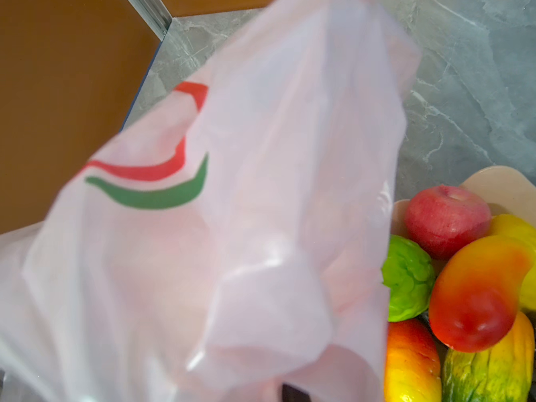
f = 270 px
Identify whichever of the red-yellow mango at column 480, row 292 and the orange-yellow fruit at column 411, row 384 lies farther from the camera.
the orange-yellow fruit
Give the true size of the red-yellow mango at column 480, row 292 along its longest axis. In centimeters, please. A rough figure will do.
approx. 8 centimeters
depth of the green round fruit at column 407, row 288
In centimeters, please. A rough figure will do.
approx. 20 centimeters
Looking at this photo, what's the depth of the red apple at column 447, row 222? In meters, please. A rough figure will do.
approx. 0.21 meters
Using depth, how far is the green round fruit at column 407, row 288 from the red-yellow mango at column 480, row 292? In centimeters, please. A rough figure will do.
approx. 5 centimeters
